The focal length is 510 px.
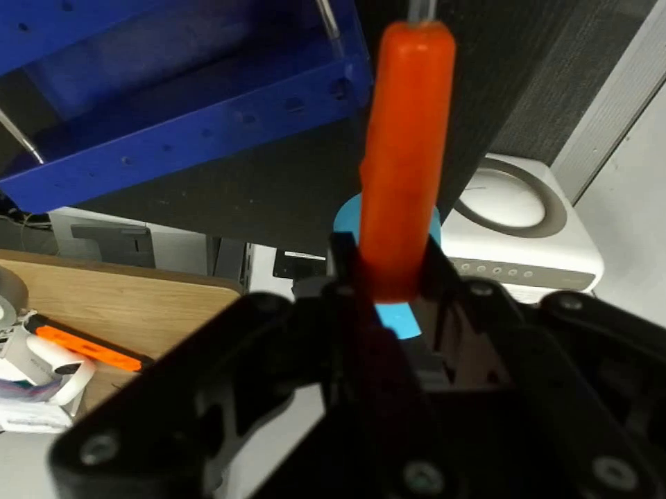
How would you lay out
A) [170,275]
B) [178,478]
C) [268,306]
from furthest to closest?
[170,275] > [268,306] > [178,478]

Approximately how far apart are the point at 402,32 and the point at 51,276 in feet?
2.40

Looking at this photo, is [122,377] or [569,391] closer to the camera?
[569,391]

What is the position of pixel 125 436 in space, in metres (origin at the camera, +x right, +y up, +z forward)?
(-0.033, -0.030, 0.078)

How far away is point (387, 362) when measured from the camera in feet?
0.30

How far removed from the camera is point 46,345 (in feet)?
2.64

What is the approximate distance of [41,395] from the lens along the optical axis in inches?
32.96

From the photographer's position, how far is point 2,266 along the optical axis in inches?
27.47

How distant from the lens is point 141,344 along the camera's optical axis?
2.704ft

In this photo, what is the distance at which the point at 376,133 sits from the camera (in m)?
0.14

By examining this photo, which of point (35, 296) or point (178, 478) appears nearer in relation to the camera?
point (178, 478)

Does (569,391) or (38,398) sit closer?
(569,391)

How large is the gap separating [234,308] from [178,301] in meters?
0.68

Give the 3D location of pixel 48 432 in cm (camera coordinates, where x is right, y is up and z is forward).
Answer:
(-58.4, -37.7, 100.7)

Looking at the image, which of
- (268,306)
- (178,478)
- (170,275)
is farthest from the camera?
(170,275)

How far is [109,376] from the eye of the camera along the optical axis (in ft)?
2.97

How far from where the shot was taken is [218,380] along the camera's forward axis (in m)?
0.09

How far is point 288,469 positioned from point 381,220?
0.08 m

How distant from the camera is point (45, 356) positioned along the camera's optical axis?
2.680ft

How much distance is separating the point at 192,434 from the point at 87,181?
199mm

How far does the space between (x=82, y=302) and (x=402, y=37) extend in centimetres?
75.7

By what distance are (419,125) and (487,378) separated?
0.212 ft

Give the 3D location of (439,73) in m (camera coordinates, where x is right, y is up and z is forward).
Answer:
(0.026, 0.044, 0.128)
